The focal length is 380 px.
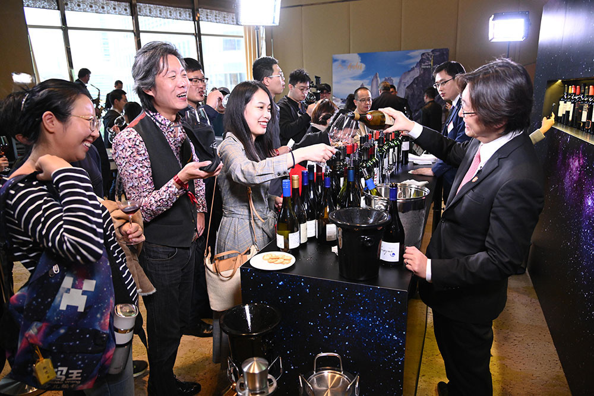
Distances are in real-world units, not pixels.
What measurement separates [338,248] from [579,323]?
1.64m

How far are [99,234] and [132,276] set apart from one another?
1.42 ft

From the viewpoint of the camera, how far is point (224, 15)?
27.5 feet

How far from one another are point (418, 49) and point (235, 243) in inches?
293

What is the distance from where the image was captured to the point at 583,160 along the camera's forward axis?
234 cm

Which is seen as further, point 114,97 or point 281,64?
point 281,64

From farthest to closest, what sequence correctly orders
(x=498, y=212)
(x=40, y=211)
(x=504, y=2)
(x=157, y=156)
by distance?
(x=504, y=2)
(x=157, y=156)
(x=498, y=212)
(x=40, y=211)

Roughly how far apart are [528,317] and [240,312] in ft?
8.49

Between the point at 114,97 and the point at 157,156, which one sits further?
the point at 114,97

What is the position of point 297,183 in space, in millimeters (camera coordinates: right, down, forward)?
(4, -67, 1715)

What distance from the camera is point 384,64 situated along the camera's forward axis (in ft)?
27.3

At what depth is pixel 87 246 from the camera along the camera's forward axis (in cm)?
112

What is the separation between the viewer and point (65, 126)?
1.19m

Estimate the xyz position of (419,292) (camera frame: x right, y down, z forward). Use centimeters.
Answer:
(56, 44, 176)

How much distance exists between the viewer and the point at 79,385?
120 centimetres

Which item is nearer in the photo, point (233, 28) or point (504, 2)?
point (504, 2)

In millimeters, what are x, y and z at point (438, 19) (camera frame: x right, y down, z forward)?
(2904, -3653, 7836)

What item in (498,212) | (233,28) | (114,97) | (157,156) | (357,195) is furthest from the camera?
(233,28)

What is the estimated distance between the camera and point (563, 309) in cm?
243

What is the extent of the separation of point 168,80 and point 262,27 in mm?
8234

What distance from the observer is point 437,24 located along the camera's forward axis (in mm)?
7867

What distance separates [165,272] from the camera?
174 cm

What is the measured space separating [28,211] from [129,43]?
7.17 metres
